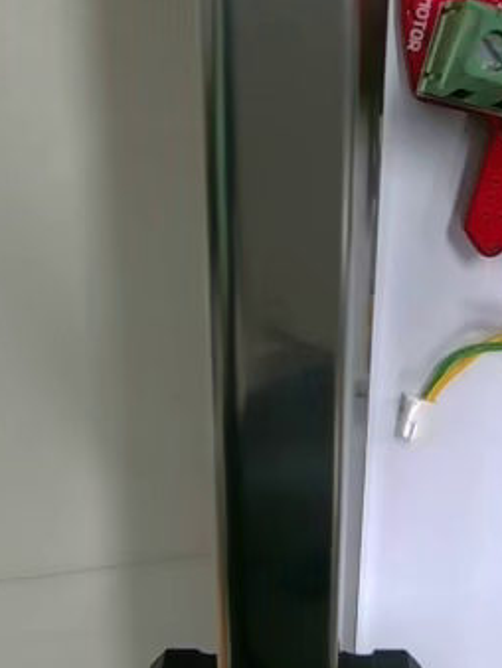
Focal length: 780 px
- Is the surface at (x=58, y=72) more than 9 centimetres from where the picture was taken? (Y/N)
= Y.
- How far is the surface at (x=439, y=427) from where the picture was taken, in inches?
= 5.8
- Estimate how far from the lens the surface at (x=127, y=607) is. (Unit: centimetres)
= 15.0
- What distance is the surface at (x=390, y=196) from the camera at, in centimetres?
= 12.9
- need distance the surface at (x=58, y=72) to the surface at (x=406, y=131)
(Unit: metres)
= 0.055
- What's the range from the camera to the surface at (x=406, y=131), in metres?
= 0.126
